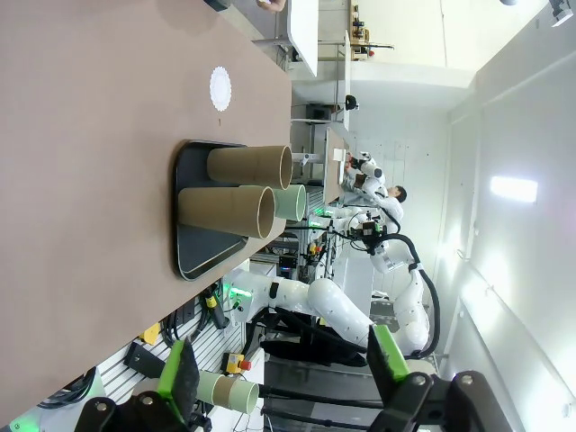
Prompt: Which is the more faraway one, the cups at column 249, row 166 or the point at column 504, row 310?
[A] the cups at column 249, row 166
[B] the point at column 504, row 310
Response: B

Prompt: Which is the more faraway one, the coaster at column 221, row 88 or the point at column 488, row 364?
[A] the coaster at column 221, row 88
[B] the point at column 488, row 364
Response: B

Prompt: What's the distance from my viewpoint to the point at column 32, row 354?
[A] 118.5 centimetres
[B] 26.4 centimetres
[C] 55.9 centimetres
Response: B

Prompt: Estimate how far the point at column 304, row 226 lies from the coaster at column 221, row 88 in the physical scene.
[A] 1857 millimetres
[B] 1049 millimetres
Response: A

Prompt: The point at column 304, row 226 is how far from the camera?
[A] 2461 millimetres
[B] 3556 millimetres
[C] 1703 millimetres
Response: A

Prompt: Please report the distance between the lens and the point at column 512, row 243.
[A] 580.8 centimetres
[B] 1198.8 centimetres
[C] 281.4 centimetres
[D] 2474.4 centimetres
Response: C

